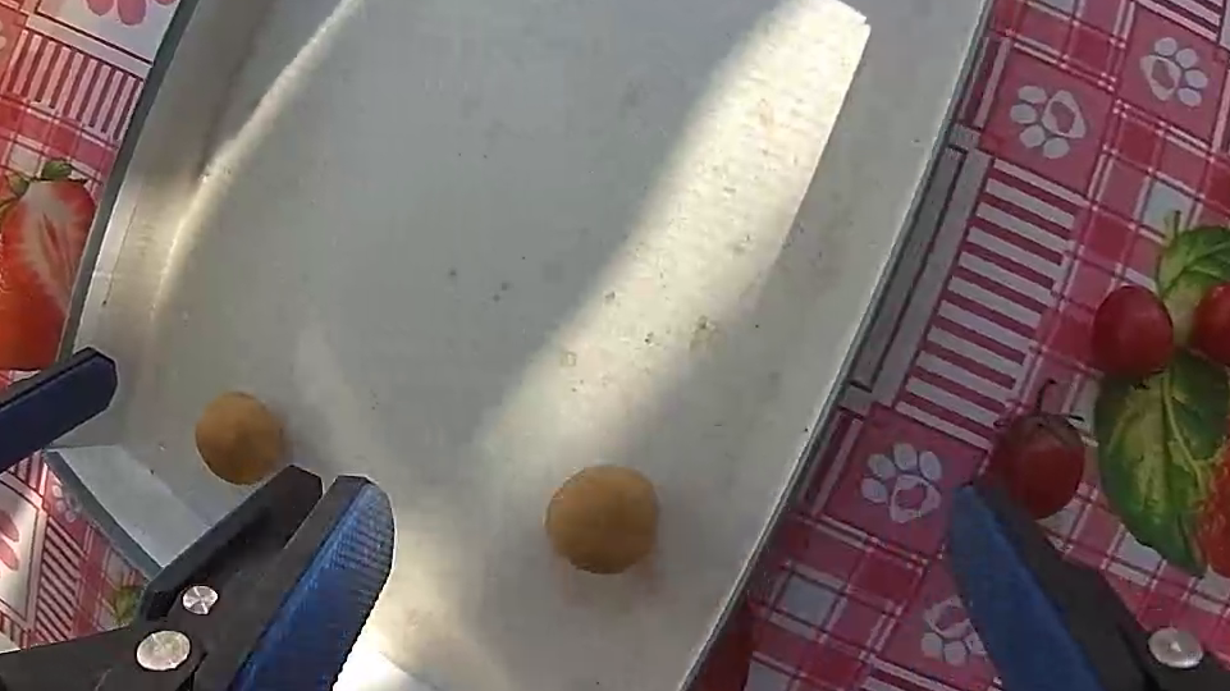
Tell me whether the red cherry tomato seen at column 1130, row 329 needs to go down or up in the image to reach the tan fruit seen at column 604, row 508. Down.
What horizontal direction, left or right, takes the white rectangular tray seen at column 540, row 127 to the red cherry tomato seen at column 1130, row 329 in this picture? Right.
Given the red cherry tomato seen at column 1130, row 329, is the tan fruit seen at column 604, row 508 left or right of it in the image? Left.
